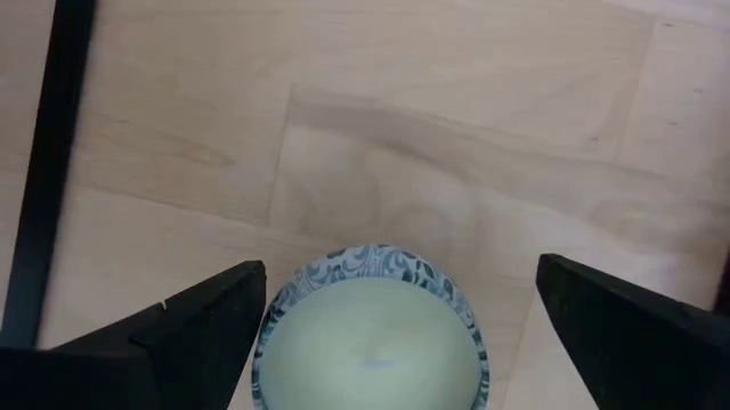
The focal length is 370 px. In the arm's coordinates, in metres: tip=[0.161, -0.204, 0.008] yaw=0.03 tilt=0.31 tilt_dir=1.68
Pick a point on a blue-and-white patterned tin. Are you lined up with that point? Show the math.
Blue-and-white patterned tin: pixel (367, 330)
Where the gripper would land: (403, 269)
Error right in the picture ≈ -0.010 m
Error up in the picture ≈ -0.012 m
Picture right, in the arm's axes = (cos(yaw), sin(yaw)) = (cos(0.03), sin(0.03)) = (1.000, 0.030)
Picture up, in the arm's axes = (-sin(yaw), cos(yaw)) = (-0.030, 1.000)
Move = error right · picture right + error up · picture up = -0.010 · (1.000, 0.030) + (-0.012) · (-0.030, 1.000) = (-0.010, -0.012) m
New position = tip + move = (0.161, -0.204) + (-0.010, -0.012) = (0.151, -0.216) m
Length of the move = √((-0.010)² + (-0.012)²) = 0.016 m
Lined up (within 0.02 m)? 0.016 < 0.02, so yes
